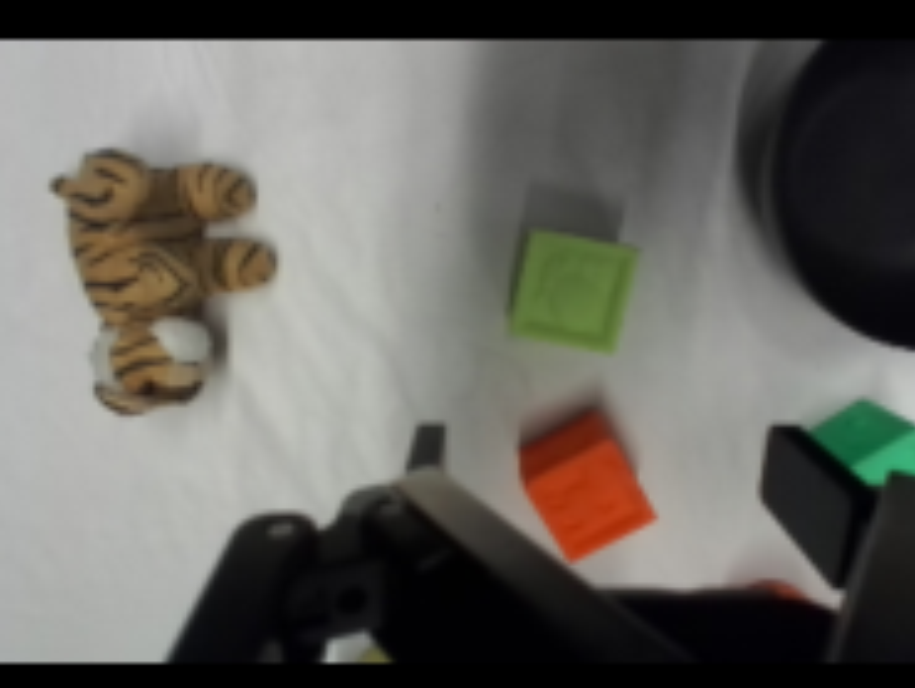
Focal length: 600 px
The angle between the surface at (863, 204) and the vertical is 89°.
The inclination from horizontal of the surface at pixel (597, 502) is 4°.
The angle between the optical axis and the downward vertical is 11°.
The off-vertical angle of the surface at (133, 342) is 75°.
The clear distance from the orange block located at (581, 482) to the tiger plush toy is 173 mm.
